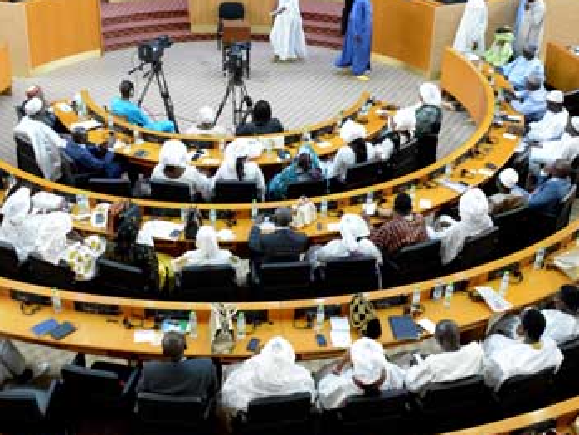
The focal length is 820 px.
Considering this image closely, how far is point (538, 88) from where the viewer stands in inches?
472

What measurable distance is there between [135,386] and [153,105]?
7.74 meters

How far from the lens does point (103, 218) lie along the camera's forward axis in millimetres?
8468

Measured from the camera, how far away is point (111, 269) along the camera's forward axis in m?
7.43

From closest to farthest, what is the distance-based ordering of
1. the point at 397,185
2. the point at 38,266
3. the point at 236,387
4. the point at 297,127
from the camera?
the point at 236,387 → the point at 38,266 → the point at 397,185 → the point at 297,127

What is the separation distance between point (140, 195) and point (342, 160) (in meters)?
2.39

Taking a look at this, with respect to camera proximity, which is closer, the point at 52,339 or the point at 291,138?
the point at 52,339

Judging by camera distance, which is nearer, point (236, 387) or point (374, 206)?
point (236, 387)

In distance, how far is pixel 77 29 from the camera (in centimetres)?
1458

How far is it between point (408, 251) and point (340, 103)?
5985 mm

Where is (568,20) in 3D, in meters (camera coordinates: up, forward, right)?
(3.50, 14.76, 4.94)

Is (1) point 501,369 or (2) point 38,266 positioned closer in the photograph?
(1) point 501,369

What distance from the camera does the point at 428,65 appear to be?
47.3ft

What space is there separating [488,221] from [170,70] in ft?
26.0

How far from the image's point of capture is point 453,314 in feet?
23.5

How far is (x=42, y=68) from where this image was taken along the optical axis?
14200mm

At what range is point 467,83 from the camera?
13.0m

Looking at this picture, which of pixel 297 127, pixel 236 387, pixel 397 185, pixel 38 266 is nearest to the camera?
pixel 236 387

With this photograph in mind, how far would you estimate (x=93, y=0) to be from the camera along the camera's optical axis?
14.6 m

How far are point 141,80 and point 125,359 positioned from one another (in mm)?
8031

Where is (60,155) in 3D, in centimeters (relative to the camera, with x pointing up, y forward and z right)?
(77, 991, -283)

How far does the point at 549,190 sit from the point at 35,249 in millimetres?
5358

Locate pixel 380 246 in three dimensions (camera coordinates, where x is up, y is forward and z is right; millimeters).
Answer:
(-280, 8082, 886)
